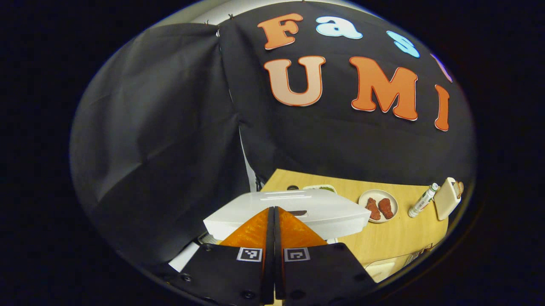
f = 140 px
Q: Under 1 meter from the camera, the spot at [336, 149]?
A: yes
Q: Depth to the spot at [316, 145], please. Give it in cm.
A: about 74.4 centimeters
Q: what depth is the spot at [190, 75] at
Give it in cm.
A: about 51.7 centimeters
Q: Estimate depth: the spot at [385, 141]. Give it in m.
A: about 0.494 meters
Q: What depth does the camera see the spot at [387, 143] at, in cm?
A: about 48.9 centimeters
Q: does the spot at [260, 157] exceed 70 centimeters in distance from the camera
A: yes
